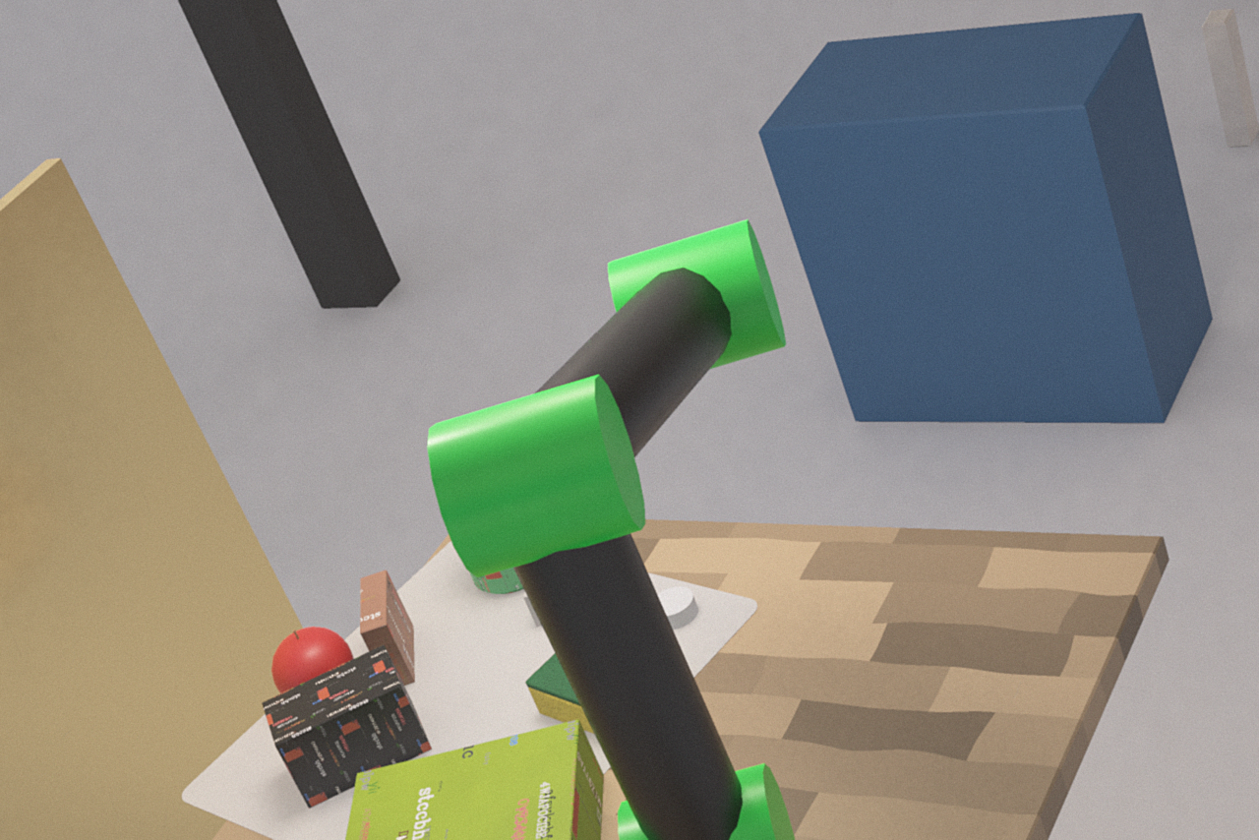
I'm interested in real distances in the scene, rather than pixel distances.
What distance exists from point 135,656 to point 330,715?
1.558 ft

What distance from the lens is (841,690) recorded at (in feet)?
6.275

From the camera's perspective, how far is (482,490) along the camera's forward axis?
4.529 feet

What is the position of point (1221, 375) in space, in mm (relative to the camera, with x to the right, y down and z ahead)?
(867, -66, 3371)

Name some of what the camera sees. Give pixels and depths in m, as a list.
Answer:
- cap (679, 606): 2.053 m

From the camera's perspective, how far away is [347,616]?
360.4cm

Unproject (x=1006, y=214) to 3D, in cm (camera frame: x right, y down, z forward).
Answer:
(52.7, -28.6, 321.3)

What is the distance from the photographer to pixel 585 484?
4.503 ft

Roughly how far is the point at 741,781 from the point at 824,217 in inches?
72.51

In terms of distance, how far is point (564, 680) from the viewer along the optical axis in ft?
6.503

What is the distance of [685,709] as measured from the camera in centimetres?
152.0

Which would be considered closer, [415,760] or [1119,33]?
[415,760]

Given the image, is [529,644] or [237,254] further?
[237,254]

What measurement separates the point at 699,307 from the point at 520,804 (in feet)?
1.475

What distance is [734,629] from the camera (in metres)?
2.028

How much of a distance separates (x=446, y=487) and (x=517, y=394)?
262.4 cm

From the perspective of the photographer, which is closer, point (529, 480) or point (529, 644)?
point (529, 480)

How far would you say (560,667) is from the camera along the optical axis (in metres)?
1.999
